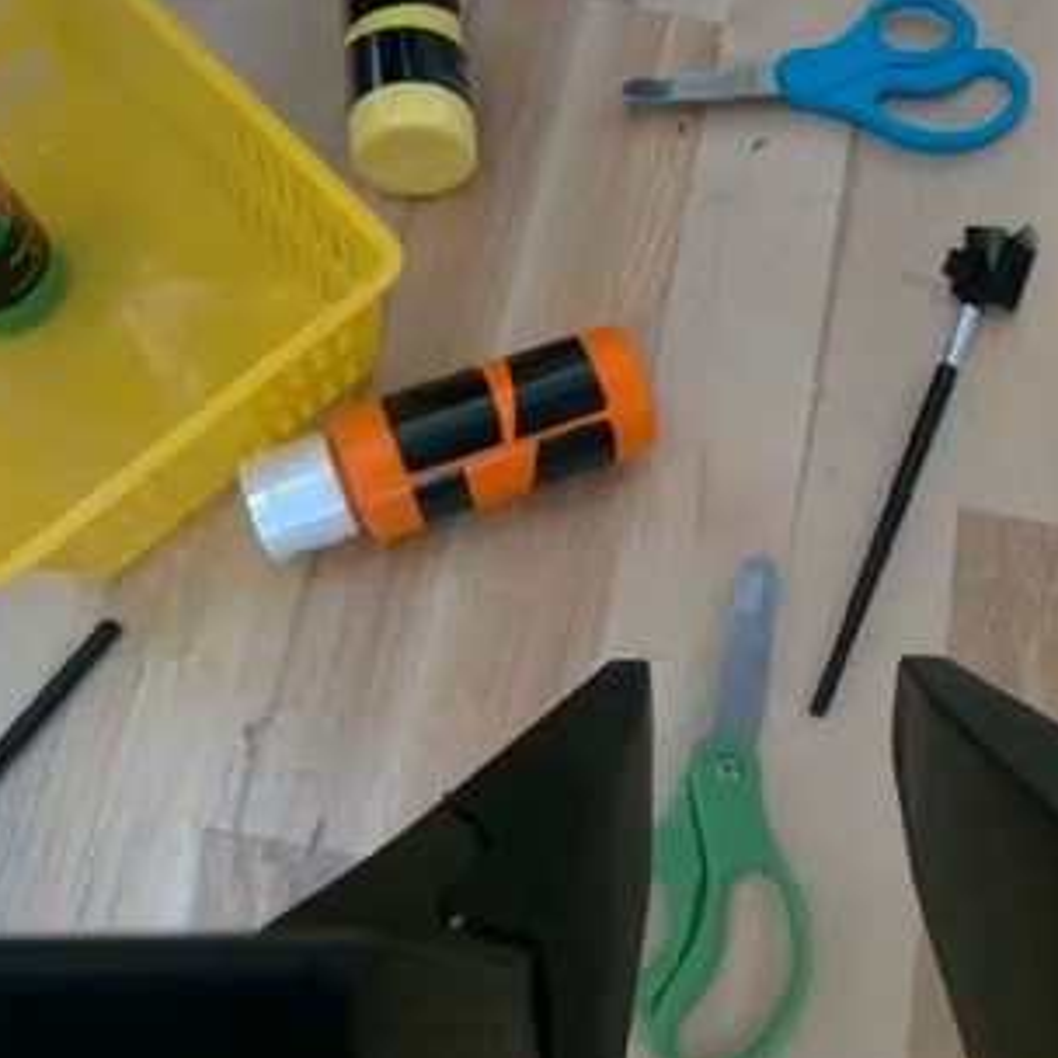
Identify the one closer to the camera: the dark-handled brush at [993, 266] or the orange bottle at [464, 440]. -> orange bottle
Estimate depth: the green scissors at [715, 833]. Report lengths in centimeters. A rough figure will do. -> 27
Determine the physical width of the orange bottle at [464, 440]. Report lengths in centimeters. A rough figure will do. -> 3
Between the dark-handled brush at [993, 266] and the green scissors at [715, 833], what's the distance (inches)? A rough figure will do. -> 7
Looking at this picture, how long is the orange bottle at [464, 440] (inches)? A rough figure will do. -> 4
